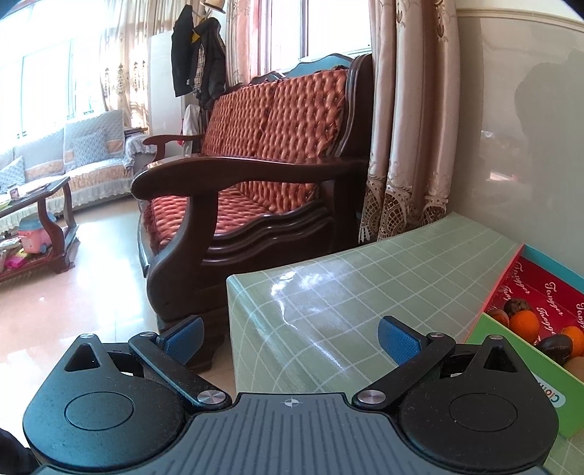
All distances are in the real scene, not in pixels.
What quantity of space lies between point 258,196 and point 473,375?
1.069 meters

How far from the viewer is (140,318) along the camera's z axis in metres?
0.899

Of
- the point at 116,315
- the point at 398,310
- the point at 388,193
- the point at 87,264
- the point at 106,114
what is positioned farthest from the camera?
the point at 106,114

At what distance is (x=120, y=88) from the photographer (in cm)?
233.4

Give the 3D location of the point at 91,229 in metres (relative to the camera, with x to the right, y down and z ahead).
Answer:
(-1.453, -0.165, 1.583)

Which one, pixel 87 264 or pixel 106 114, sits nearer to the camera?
pixel 87 264

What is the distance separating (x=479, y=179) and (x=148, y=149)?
2.312m

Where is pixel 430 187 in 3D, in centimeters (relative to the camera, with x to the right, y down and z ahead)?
(33.6, -15.6, 58.6)

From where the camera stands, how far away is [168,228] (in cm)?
68.1

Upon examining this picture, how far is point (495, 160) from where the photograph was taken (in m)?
0.474

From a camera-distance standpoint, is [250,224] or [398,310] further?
[250,224]

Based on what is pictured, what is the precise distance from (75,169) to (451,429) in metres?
2.989

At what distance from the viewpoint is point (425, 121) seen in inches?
20.72

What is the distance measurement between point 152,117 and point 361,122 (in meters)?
2.665

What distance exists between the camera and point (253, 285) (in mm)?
307

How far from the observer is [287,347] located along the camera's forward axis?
0.234m

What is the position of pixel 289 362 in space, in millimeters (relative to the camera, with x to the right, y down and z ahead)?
(-1, 95, 224)

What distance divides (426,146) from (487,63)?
28.7 cm

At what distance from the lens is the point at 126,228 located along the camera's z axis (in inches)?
62.85

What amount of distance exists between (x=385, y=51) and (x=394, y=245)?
0.460 meters

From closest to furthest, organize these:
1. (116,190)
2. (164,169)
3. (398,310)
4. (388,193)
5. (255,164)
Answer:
(398,310)
(164,169)
(255,164)
(388,193)
(116,190)

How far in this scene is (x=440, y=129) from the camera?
1.690 feet

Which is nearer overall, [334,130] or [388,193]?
[388,193]
